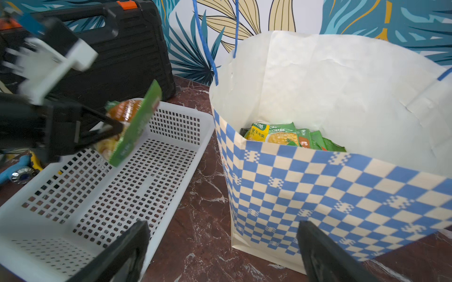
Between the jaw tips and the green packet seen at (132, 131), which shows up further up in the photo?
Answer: the green packet seen at (132, 131)
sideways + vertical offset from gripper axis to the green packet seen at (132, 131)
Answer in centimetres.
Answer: 15.3 cm to the left; 2.1 cm down
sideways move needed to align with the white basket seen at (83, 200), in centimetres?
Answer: 30.3 cm to the left
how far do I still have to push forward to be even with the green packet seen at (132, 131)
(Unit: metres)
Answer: 0.180 m
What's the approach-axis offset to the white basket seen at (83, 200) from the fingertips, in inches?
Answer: 7.4 in
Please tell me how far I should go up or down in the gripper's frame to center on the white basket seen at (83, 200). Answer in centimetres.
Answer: 17.8 cm down
